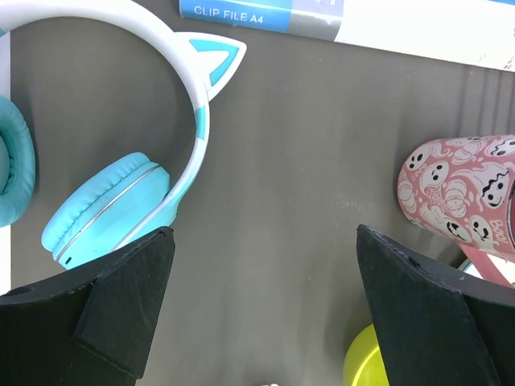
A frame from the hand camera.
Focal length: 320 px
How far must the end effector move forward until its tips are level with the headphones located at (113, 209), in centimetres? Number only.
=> 2.9
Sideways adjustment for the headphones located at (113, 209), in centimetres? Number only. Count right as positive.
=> -8.8
